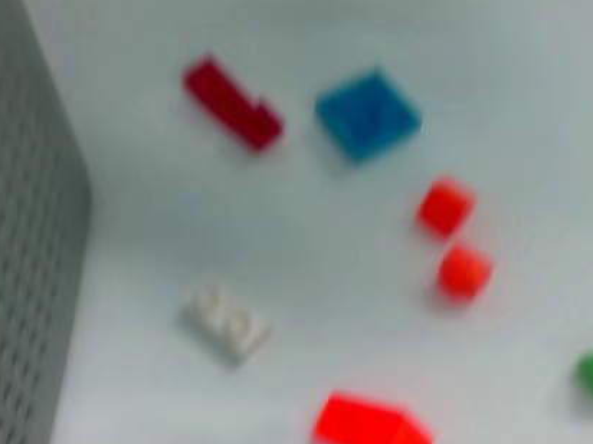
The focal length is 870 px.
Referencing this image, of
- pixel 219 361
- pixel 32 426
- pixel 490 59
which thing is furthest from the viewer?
pixel 490 59

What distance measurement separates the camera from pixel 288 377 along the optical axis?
313mm

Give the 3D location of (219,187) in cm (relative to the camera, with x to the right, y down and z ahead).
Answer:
(-3.1, -1.4, 35.4)

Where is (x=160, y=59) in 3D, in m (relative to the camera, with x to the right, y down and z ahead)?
(-0.061, -0.073, 0.389)

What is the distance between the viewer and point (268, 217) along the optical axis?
34.6cm

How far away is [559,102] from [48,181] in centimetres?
21.0

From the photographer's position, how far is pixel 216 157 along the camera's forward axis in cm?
36.1

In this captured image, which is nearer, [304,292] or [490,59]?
[304,292]

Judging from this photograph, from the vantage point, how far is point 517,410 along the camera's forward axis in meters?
0.305

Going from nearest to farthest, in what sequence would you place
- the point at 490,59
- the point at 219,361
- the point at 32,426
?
1. the point at 32,426
2. the point at 219,361
3. the point at 490,59

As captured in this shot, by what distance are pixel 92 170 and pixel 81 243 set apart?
0.159ft

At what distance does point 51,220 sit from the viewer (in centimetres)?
28.5

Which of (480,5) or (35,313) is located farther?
(480,5)

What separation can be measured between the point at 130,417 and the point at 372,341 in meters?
0.089

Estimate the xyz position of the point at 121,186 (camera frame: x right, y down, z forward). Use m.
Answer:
(-0.072, -0.015, 0.356)

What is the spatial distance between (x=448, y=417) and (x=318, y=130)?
0.129 metres

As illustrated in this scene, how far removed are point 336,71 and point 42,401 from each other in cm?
18.8

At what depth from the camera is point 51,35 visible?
0.399 meters

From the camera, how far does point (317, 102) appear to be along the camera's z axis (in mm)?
360

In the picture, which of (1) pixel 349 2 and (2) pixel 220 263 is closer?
(2) pixel 220 263

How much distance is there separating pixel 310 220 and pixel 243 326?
55mm

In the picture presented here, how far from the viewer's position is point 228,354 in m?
0.318

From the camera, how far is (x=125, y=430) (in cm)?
30.6
